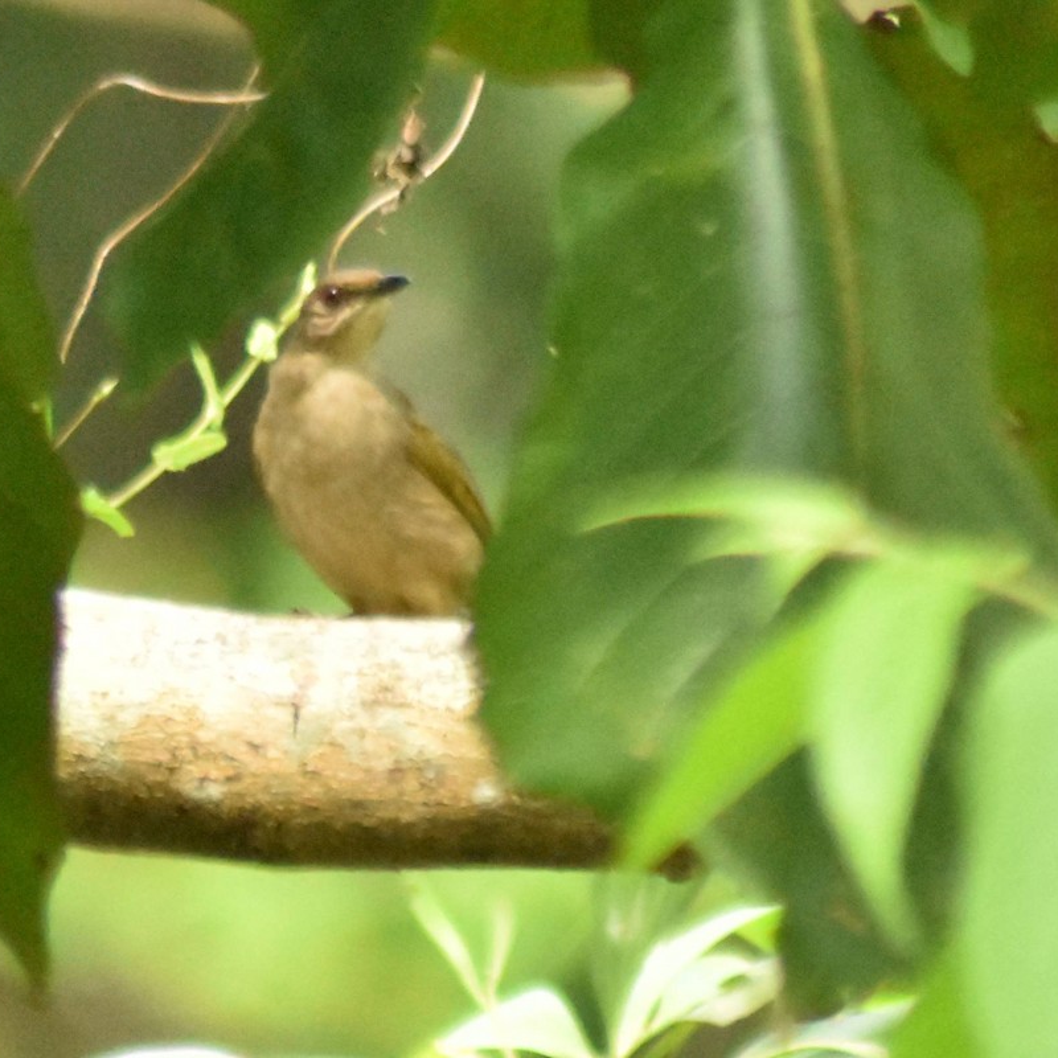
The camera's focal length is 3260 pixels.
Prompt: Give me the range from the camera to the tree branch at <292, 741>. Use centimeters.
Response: 84.7 centimeters

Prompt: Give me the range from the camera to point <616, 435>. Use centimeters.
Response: 59.0 centimeters

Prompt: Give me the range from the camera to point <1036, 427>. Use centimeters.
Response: 74.9 centimeters

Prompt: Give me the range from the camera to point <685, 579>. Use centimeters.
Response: 57.7 centimeters

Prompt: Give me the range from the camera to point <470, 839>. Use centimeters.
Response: 83.7 centimeters

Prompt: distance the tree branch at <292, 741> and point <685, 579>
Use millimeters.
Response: 288 millimeters

